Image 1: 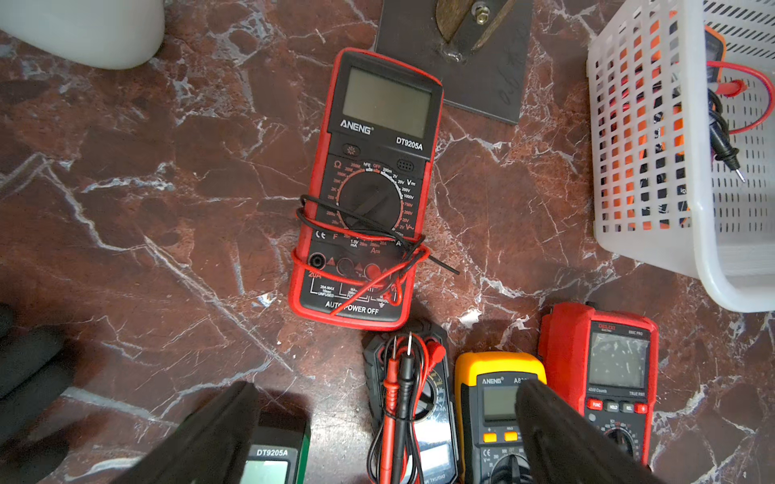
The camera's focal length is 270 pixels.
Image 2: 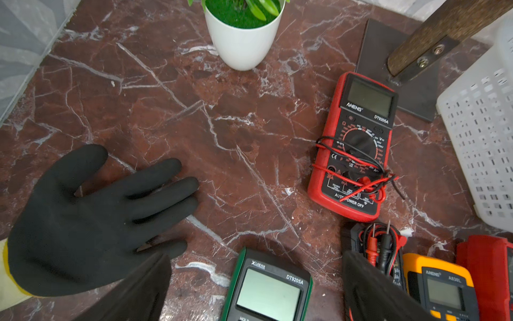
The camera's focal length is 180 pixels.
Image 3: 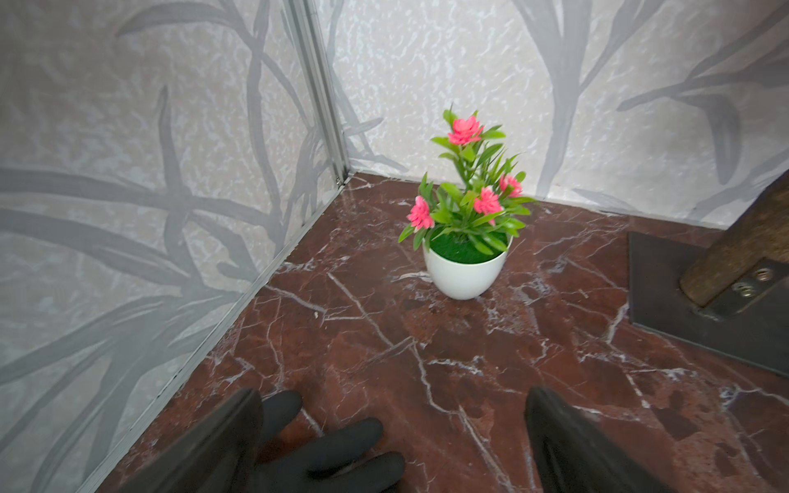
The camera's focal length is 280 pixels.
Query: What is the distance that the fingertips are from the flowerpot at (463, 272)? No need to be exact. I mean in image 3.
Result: 8 inches.
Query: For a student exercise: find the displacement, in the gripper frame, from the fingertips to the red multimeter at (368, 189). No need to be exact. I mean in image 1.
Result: 0 inches left, 1 inch up, 5 inches forward.
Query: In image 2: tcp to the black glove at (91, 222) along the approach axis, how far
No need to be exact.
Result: 3 inches.
